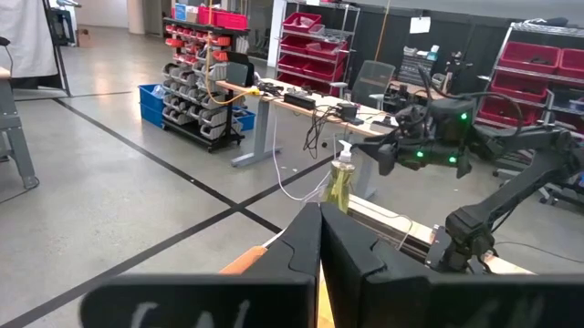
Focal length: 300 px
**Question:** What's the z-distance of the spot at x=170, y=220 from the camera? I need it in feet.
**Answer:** about 6.8ft

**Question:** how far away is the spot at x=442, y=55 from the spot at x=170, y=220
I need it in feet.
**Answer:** about 14.1ft

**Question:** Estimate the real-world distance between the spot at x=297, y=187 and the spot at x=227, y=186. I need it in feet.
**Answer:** about 2.1ft

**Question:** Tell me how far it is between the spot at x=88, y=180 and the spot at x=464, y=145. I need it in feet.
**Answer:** about 8.8ft

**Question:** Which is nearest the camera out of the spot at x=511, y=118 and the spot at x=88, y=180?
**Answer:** the spot at x=88, y=180

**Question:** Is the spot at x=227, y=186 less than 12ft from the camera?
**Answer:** yes

